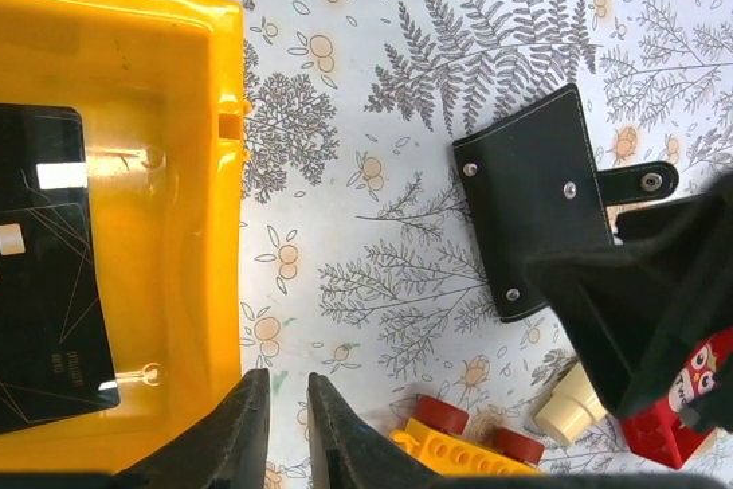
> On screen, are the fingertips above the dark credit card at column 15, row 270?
No.
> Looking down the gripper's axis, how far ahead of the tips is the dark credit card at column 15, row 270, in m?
Close to 0.061 meters.
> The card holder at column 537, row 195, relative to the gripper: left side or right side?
The card holder at column 537, row 195? right.
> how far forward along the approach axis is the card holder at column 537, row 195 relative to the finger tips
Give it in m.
Close to 0.150 meters.
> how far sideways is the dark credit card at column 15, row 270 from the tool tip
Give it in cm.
10.5 centimeters left, more or less.
